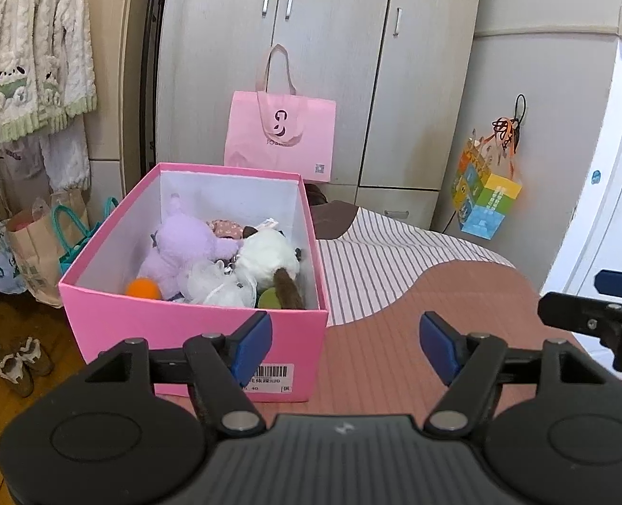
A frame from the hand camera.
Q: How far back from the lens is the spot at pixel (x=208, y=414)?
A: The camera is 6.5 cm from the spot at pixel (x=208, y=414).
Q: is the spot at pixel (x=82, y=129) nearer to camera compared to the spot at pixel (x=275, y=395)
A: No.
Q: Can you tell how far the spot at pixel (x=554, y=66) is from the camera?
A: The depth is 67.5 cm.
